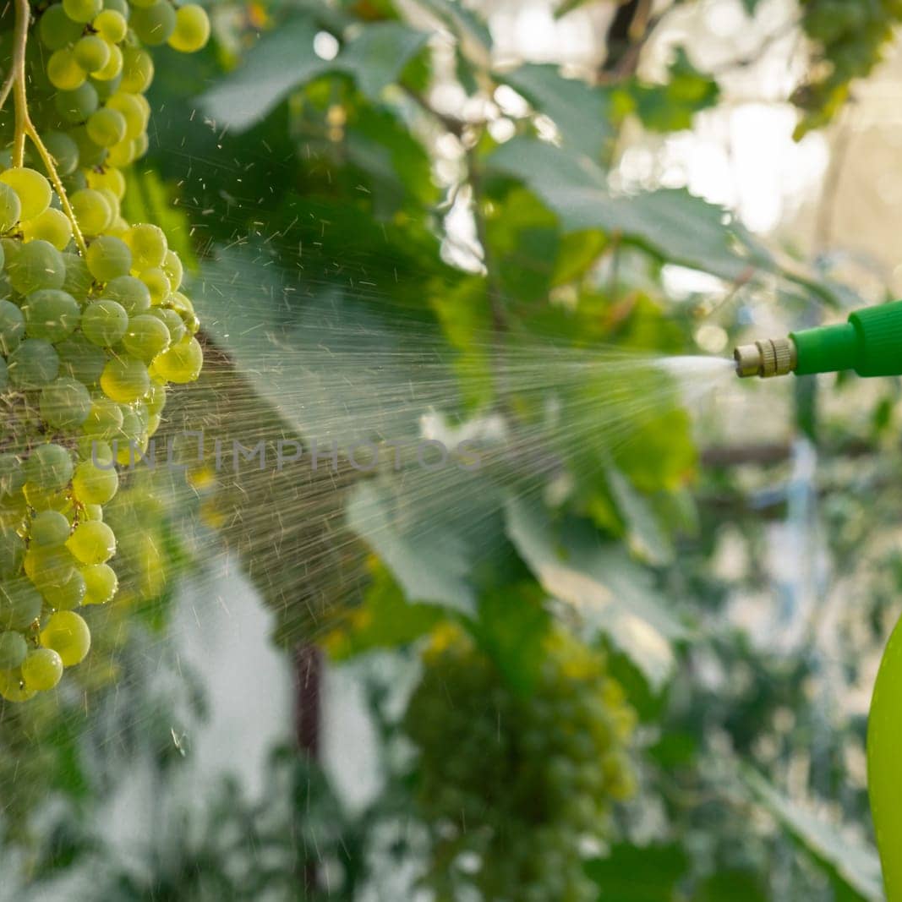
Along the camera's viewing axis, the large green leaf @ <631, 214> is 717 millimetres out.
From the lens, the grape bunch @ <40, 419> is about 429 millimetres away.
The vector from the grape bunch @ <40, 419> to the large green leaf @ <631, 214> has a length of 379 millimetres.
